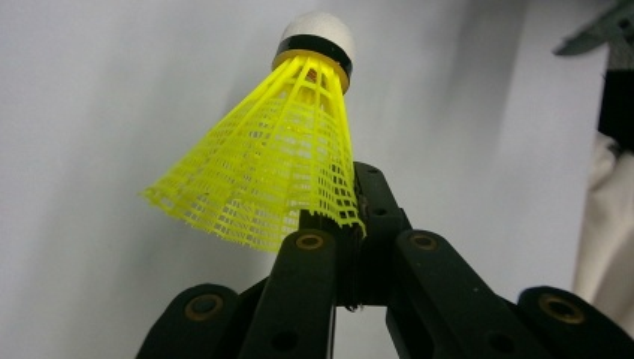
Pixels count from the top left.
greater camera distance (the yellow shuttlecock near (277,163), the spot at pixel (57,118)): The spot at pixel (57,118).
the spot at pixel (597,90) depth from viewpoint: 21.1 centimetres.
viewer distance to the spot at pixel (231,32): 18.2 centimetres.
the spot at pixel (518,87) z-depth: 20.3 centimetres.
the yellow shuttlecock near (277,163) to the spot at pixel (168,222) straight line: 11.5 centimetres.
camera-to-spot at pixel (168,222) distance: 16.9 centimetres.
